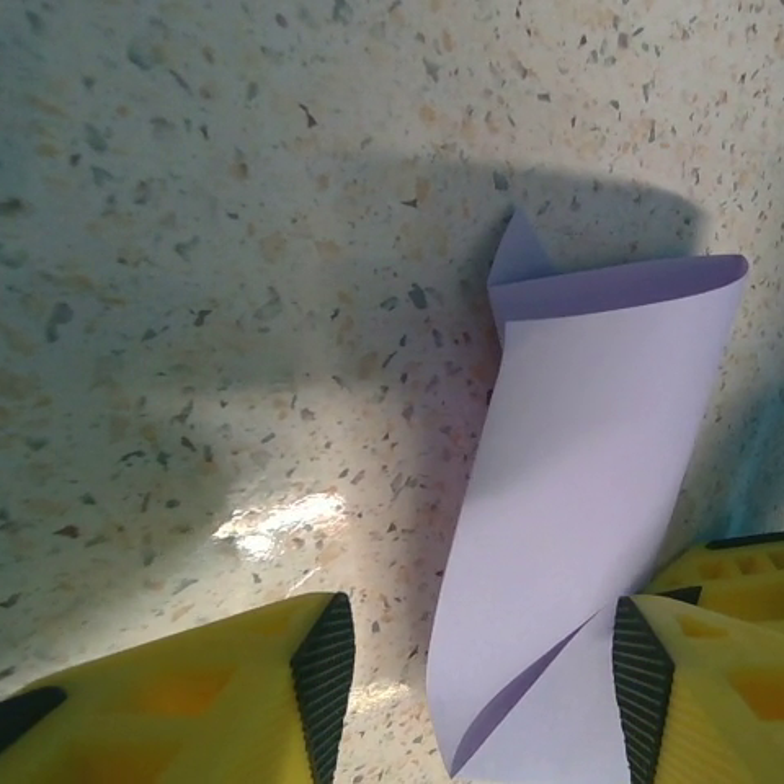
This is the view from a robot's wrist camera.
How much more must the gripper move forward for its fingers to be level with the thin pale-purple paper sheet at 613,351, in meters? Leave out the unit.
0.050
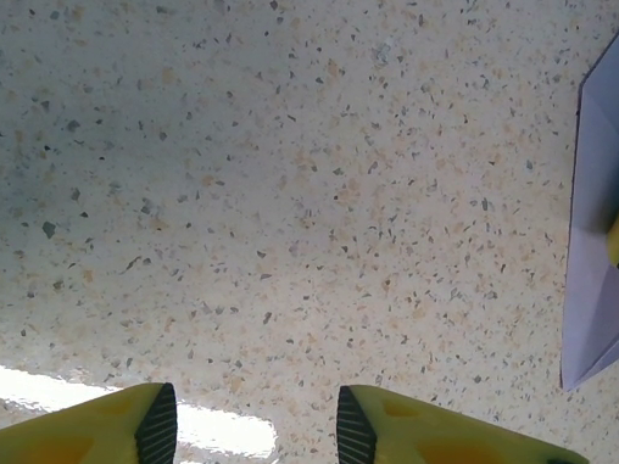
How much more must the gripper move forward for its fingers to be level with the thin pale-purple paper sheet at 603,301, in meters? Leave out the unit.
0.117
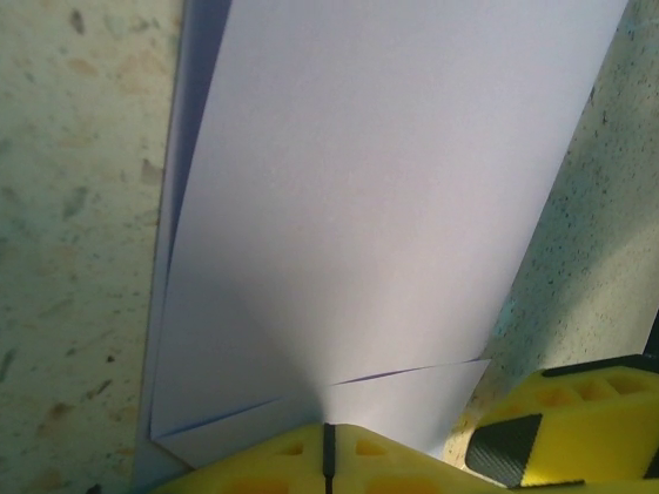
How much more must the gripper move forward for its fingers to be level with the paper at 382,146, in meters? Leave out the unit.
0.014
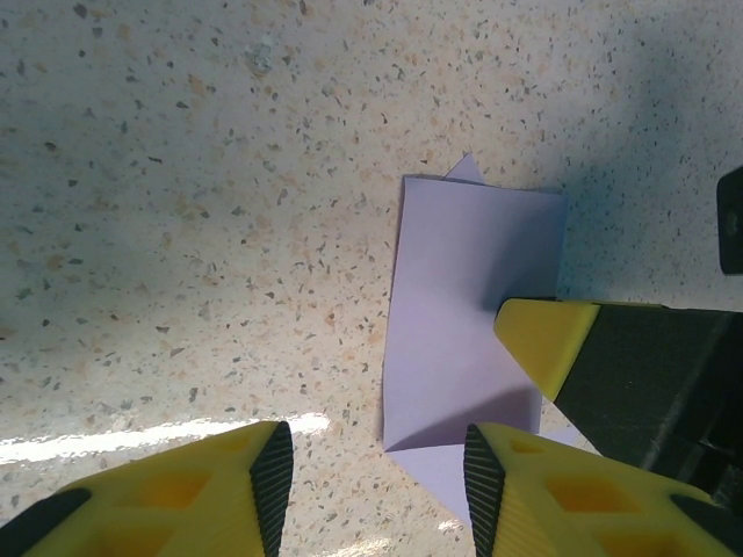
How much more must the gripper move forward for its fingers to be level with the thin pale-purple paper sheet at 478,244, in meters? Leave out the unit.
0.101
